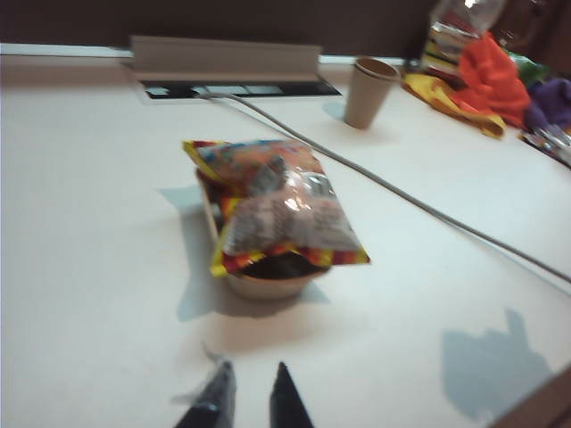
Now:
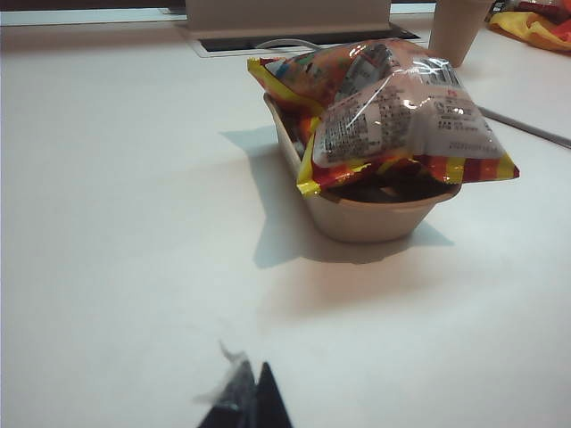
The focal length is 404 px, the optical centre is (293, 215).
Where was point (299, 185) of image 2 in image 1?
[211, 268]
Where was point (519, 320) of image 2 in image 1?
[363, 363]
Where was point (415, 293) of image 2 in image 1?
[294, 342]
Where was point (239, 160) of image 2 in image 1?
[171, 218]
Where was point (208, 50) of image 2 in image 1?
[151, 96]
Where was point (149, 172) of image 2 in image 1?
[93, 230]
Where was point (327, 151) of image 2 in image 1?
[234, 244]
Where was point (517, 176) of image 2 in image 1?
[369, 261]
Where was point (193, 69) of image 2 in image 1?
[136, 119]
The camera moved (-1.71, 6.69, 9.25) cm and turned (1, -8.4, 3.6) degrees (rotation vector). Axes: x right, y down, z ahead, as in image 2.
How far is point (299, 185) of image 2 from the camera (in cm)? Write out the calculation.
In image 1: (211, 268)
Lens distortion: small
With the camera's turn undone = (211, 268) rotated by (-1, 8.4, -3.6) degrees = (275, 277)
Parallax in y = 277 − 185 = 92 px
Pixels from centre = 277 − 215 = 62 px
Depth = (focal length × move down − pixels from centre × move ahead) ÷ parallax = (404 × 6.69 − 62 × 9.25) ÷ 92 = (2702.76 − 573.5) ÷ 92 = 2129.26 ÷ 92 = 23.1 cm
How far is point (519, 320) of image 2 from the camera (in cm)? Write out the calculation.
In image 1: (363, 363)
Lens distortion: small
With the camera's turn undone = (363, 363) rotated by (-1, 8.4, -3.6) degrees = (437, 370)
Parallax in x = 437 − 519 = -82 px
Pixels from centre = 437 − 293 = 144 px
Depth = (focal length × move right − pixels from centre × move ahead) ÷ parallax = (404 × (-1.71) − 144 × 9.25) ÷ (-82) = (-690.84 − 1332) ÷ (-82) = -2022.84 ÷ (-82) = 24.7 cm
